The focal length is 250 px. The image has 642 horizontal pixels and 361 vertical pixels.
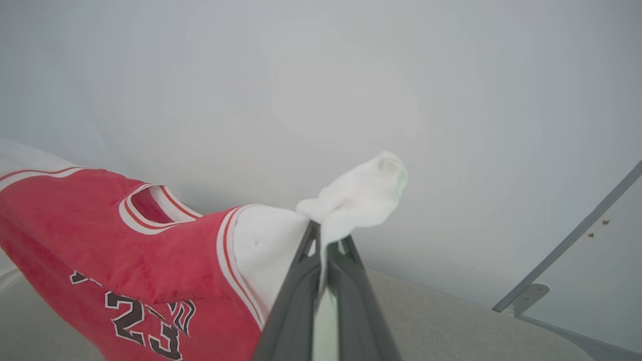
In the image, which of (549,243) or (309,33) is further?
(549,243)

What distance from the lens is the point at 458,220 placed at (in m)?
0.495

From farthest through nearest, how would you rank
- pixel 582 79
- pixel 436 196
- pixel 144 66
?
pixel 144 66 > pixel 436 196 > pixel 582 79

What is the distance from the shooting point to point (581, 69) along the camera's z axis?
0.967ft

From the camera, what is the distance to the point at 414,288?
46.6 cm

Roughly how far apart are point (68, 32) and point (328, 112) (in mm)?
714

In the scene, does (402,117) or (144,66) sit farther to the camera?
(144,66)

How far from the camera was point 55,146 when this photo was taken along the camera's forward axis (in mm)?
794

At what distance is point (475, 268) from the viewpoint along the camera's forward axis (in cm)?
55.2

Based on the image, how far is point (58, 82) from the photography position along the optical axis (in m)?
0.742

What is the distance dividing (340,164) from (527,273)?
455mm

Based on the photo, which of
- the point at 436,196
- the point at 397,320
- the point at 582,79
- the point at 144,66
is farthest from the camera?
the point at 144,66

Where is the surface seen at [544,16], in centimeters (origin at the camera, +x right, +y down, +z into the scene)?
(26.8, -19.5, 28.1)

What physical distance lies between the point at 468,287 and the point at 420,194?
0.300m

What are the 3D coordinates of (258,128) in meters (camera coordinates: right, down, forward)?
(-0.131, -0.113, 0.540)

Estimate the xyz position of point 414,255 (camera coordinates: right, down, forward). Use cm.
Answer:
(22.8, 18.1, 59.8)

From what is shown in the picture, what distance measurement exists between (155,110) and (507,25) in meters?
0.736

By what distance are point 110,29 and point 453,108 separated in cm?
72.5

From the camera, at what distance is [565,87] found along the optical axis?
12.28 inches

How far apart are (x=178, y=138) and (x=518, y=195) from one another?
77.0 cm

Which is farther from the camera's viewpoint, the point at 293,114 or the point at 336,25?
the point at 293,114

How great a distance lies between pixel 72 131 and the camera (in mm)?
825

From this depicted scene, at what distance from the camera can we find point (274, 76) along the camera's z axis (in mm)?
456
